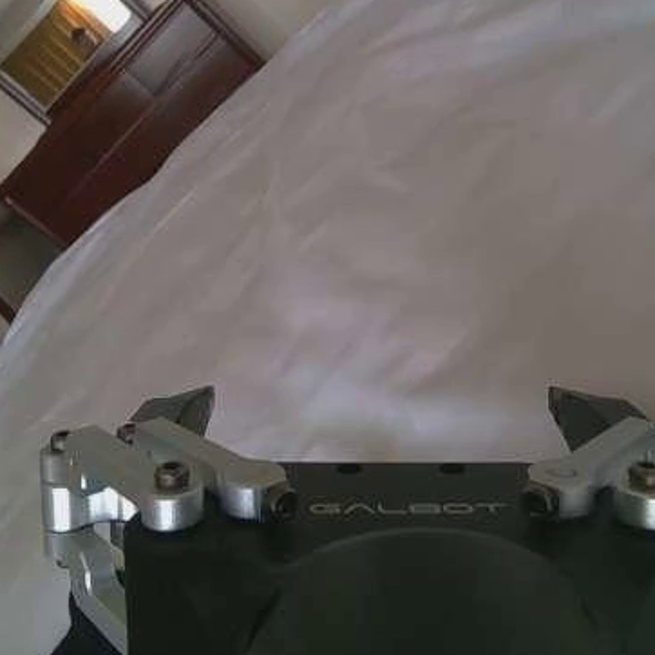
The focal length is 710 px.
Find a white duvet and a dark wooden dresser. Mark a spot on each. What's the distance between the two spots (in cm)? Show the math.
White duvet: pixel (607, 142), depth ≈ 29.9 cm
Dark wooden dresser: pixel (149, 96), depth ≈ 273.5 cm
Gap across the image ≈ 101.1 cm
Depth gap = 273.5 - 29.9 = 243.6 cm
Distance = √(gap across the image² + depth gap²) = √(101.1² + 243.6²) = 263.7 cm
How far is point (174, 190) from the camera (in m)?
0.970
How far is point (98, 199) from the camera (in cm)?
285.2
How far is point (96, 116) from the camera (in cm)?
274.1
